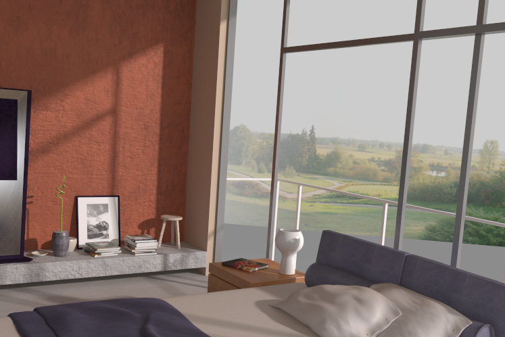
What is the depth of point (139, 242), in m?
6.313
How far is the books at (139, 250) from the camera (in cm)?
632.2
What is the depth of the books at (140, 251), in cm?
634.7
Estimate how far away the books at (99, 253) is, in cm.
613.8
